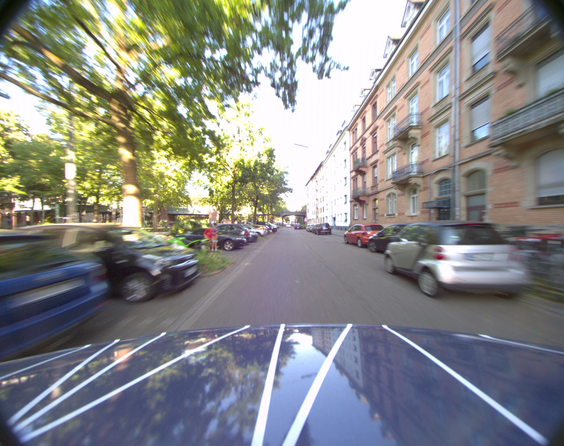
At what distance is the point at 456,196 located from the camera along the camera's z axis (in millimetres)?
11587

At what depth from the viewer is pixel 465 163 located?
35.6 feet

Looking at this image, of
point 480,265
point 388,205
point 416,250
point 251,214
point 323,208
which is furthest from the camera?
point 251,214

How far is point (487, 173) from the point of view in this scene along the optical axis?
9.80 metres

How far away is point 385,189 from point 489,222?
34.2 feet

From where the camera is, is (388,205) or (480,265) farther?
(388,205)

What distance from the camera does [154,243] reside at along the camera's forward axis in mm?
4965

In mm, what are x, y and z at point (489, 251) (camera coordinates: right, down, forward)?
(3755, 483, 3612)

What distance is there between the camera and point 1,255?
2023 millimetres

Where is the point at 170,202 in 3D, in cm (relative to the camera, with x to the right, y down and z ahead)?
(-2726, -541, 4815)

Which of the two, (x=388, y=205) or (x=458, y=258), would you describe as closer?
(x=458, y=258)

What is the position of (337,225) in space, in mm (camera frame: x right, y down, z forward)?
(10469, -43, 38102)

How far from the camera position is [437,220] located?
43.1 ft

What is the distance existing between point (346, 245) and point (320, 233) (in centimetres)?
1574

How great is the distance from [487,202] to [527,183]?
171cm

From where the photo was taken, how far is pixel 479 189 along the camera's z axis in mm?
10981

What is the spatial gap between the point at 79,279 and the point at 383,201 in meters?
22.2

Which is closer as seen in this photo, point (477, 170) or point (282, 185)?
point (477, 170)

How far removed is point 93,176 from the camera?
44.7 ft

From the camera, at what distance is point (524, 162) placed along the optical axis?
8.27 metres

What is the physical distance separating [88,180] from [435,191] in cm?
2421

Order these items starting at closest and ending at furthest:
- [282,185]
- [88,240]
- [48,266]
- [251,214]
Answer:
[48,266] < [88,240] < [282,185] < [251,214]

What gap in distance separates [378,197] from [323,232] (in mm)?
8069
